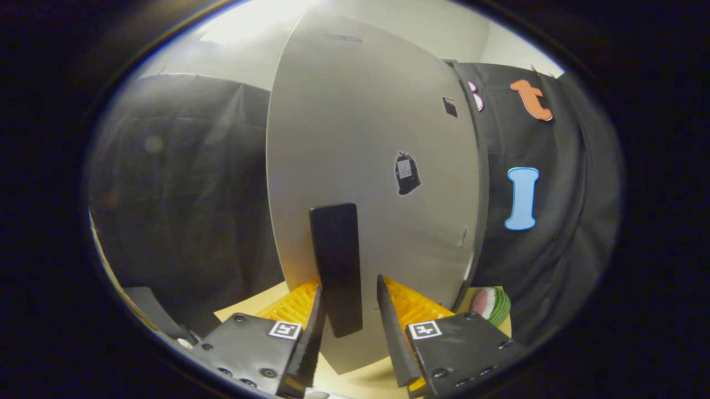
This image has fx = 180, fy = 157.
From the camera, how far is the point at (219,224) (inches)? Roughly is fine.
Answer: about 27 in
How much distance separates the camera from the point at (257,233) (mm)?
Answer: about 873 mm
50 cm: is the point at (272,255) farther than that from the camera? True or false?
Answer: true
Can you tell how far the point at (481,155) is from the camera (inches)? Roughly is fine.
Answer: about 10 in
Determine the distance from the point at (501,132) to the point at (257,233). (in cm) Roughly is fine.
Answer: about 131 cm
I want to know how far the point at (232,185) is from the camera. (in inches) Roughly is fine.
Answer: about 29 in
